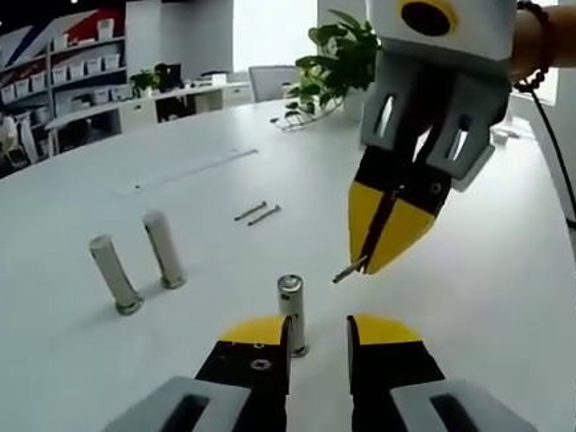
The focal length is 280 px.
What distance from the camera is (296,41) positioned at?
9.899 ft

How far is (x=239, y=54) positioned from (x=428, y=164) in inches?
178.90

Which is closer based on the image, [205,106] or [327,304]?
[327,304]

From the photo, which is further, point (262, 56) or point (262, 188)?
point (262, 56)

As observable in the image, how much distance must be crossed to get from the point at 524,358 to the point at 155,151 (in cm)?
72.3

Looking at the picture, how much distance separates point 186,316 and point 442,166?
0.202 meters

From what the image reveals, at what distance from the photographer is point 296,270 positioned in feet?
0.805

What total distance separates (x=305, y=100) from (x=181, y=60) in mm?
5309

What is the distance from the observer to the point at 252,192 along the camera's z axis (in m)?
0.388

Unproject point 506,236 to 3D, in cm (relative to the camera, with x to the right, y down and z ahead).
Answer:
(25.6, 3.0, 26.0)

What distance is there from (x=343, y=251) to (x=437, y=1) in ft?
0.739

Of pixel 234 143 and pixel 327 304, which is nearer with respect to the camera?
pixel 327 304

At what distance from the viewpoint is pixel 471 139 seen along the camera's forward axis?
114 mm

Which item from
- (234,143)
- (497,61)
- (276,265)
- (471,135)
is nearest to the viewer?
(497,61)

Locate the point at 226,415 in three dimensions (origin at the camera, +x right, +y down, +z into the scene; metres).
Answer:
(-0.015, 0.045, 0.051)

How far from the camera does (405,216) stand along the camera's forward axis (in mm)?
133

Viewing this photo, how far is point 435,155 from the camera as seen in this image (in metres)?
0.125

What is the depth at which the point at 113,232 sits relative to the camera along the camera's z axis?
0.994 feet

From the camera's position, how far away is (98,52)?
3543mm

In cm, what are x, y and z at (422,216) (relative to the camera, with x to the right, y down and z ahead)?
(6.6, 0.1, 12.8)

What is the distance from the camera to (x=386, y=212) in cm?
14.5

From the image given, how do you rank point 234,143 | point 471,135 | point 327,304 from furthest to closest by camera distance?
point 234,143 > point 327,304 > point 471,135

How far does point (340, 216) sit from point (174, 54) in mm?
5788
